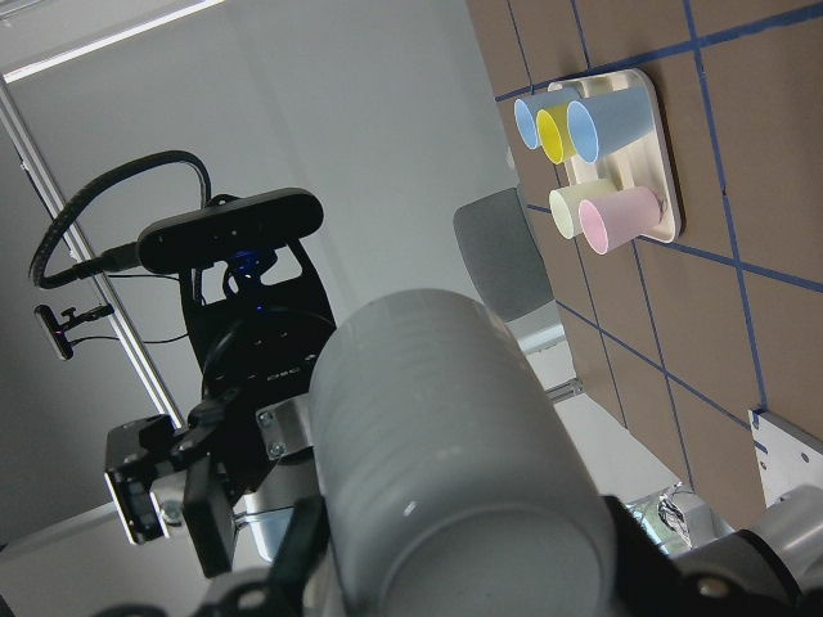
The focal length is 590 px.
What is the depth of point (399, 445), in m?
0.116
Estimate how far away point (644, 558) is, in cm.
12.1
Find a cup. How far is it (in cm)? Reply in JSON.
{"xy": [612, 219], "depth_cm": 75.6}
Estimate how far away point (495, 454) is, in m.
0.107
